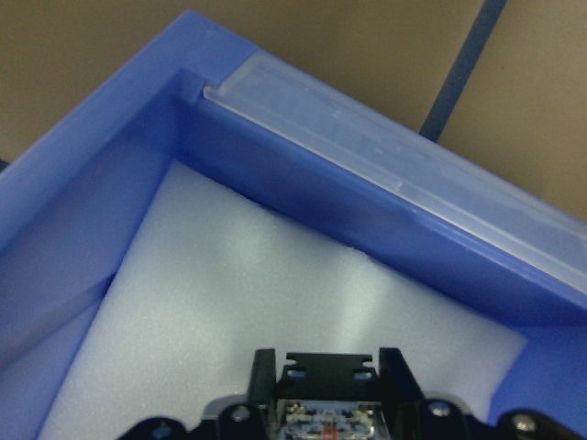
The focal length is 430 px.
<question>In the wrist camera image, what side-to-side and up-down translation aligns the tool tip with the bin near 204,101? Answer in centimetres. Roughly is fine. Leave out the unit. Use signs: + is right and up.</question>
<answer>-4, +10</answer>
